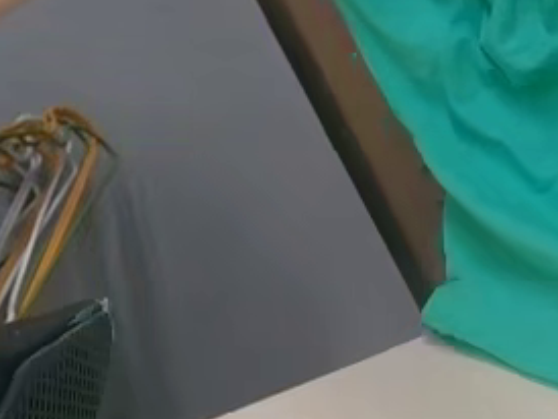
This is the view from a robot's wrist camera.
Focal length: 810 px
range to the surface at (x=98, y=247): 75 centimeters
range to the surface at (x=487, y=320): 46 centimeters
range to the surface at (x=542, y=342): 43 centimeters
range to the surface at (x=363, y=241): 83 centimeters
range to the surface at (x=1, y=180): 63 centimeters
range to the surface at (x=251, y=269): 80 centimeters
